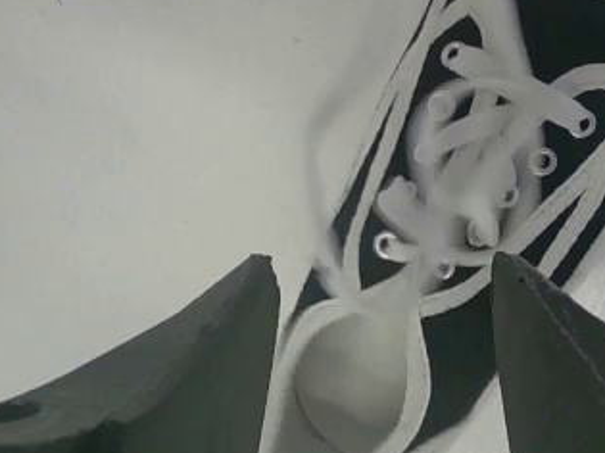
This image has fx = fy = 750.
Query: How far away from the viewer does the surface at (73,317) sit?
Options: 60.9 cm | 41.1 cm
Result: 41.1 cm
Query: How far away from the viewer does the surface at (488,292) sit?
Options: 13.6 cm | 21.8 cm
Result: 21.8 cm
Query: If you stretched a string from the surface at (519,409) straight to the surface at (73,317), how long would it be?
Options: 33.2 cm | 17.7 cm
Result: 33.2 cm
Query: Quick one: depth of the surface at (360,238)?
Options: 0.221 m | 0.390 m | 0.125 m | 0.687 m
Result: 0.221 m
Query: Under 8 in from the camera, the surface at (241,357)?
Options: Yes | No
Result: Yes
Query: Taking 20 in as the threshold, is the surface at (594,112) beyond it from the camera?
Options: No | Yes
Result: No
